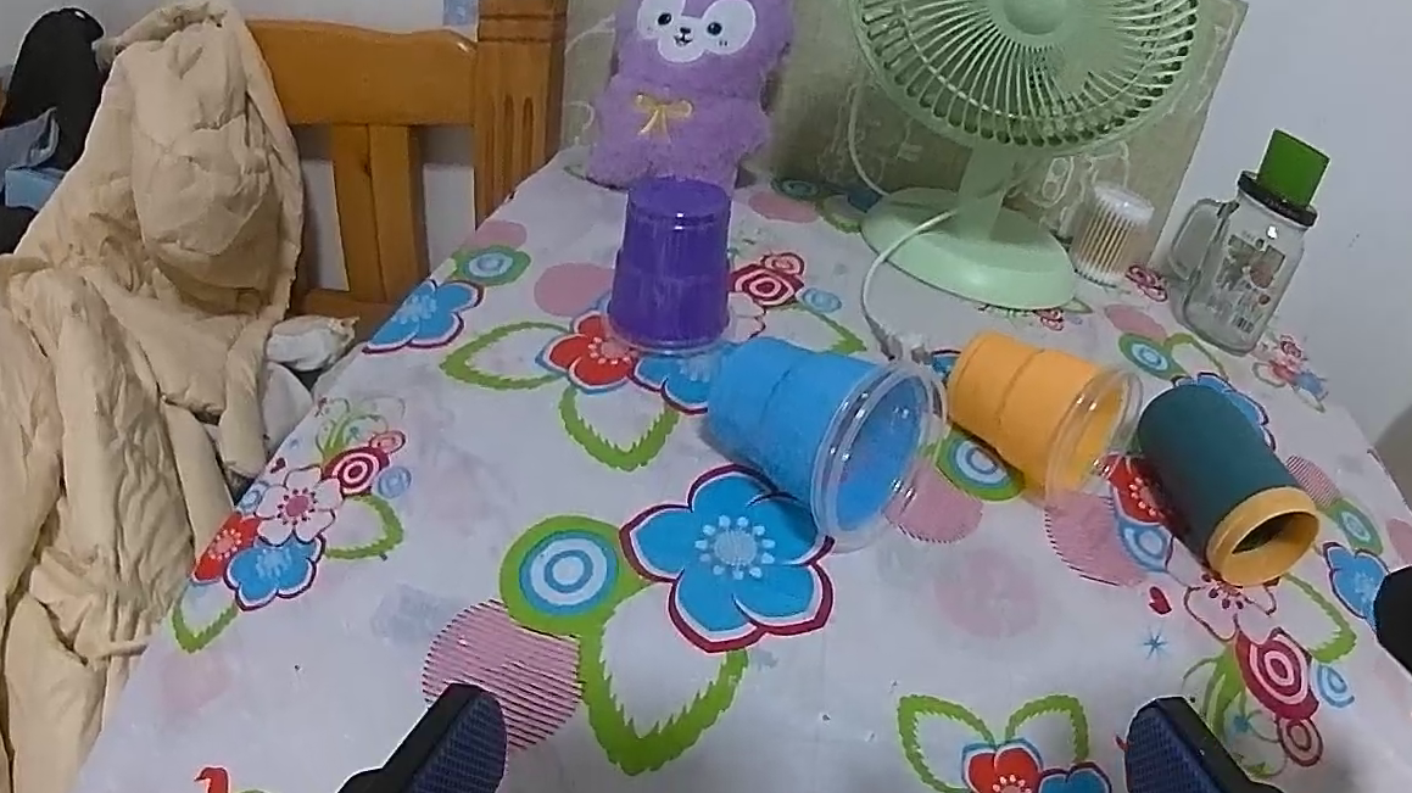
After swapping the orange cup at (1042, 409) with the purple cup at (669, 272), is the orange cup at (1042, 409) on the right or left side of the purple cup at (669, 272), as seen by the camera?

left

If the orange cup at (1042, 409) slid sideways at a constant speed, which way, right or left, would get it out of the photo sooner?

right

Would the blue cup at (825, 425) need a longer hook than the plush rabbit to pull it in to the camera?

no

